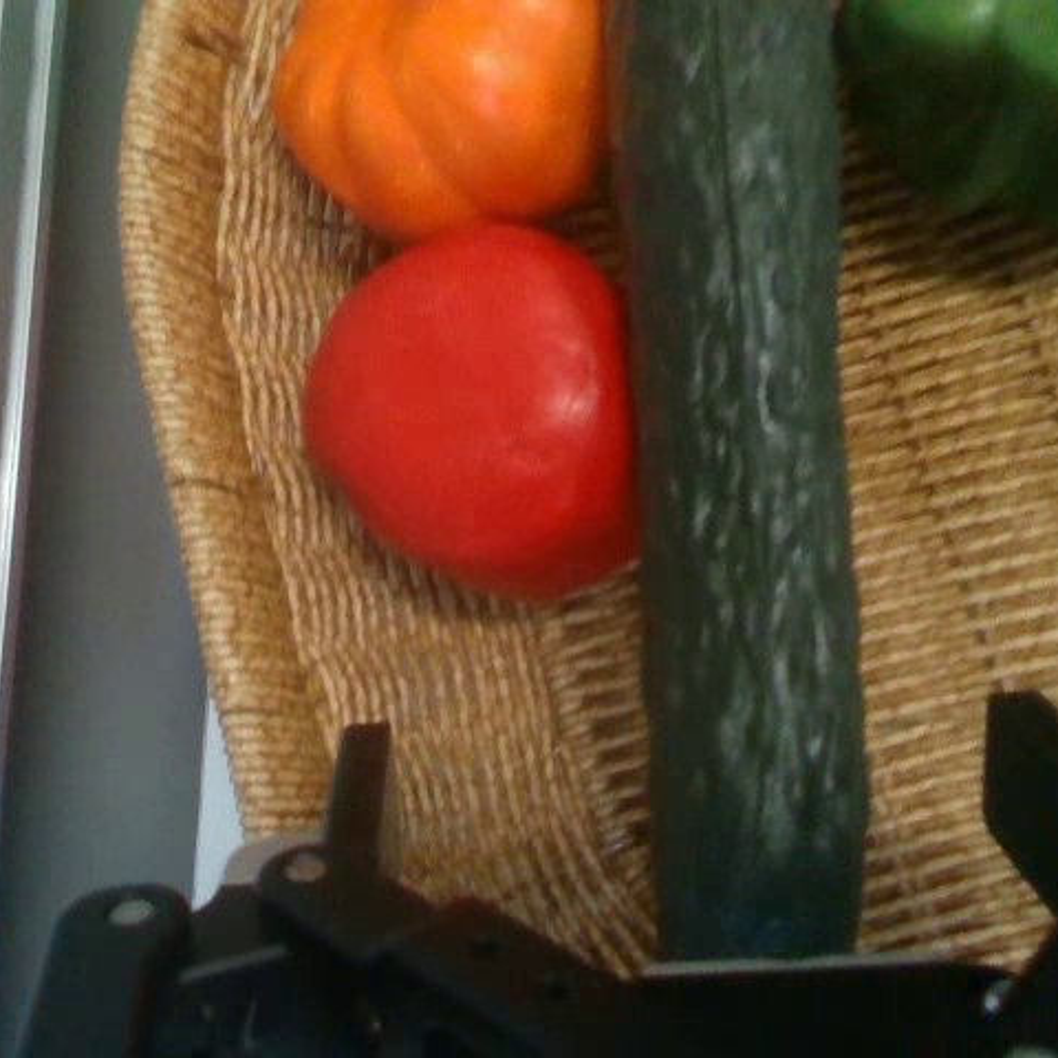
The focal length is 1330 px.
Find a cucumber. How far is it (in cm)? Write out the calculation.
Location: (748, 508)
Edges: (643, 482), (846, 473)
Size in the image = sqrt((846 - 643)**2 + (482 - 473)**2) = 203 px
Actual size ~ 3.2 cm
Distance = focal length * actual size / size in the image = 1330 * 3.2 / 203 = 21.0 cm
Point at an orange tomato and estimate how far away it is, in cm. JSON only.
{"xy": [439, 98], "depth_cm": 24.9}
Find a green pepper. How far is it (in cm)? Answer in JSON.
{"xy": [1012, 89], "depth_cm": 23.3}
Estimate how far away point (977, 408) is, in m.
0.269
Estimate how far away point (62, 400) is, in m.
0.495
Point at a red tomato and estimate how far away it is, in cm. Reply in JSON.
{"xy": [474, 408], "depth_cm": 23.9}
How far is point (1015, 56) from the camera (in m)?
0.228
